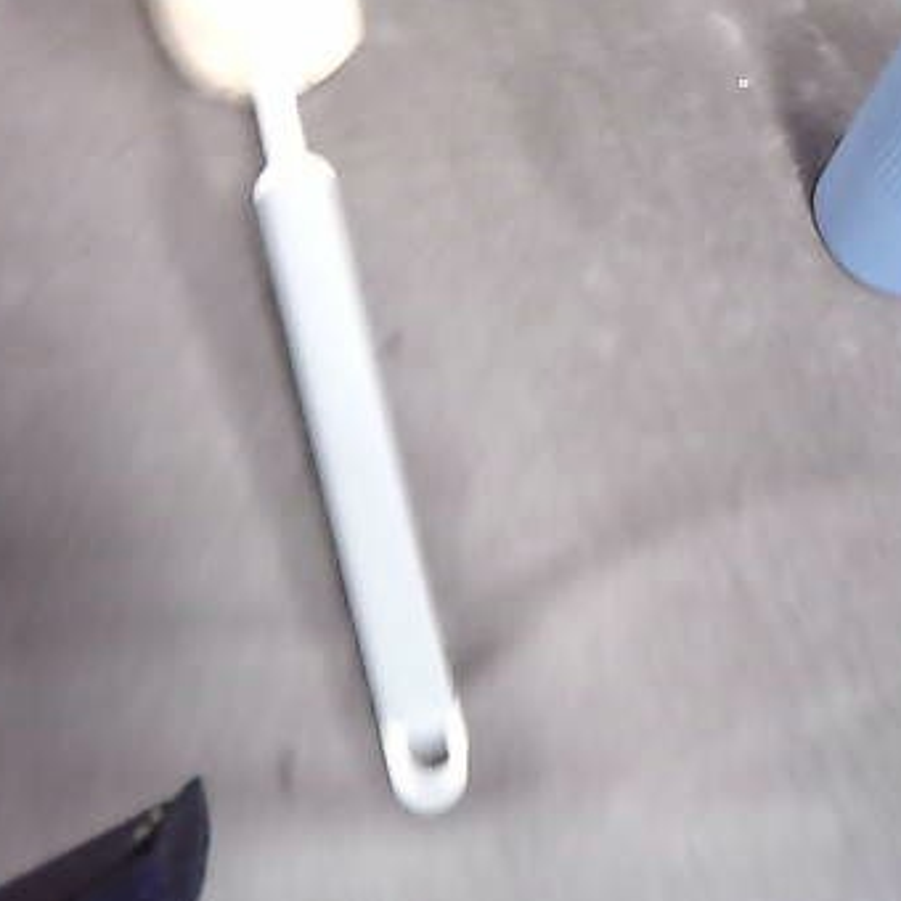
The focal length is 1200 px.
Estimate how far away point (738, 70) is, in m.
0.428
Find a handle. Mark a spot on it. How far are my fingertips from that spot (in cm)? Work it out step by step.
Where the fingertips would meet: pixel (618, 825), depth: about 13.3 cm
Handle: pixel (425, 740), depth: about 30.1 cm
Ahead = object depth - fingertip depth = 30.1 - 13.3 = 16.8 cm
Right of the fingertips: about -4.8 cm
Down from the fingertips: about 1.3 cm
Distance = sqrt(ahead^2 + right^2 + down^2) = sqrt(16.8^2 + (-4.8)^2 + 1.3^2) = 17.5 cm
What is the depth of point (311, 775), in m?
0.289
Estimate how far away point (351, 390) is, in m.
0.309
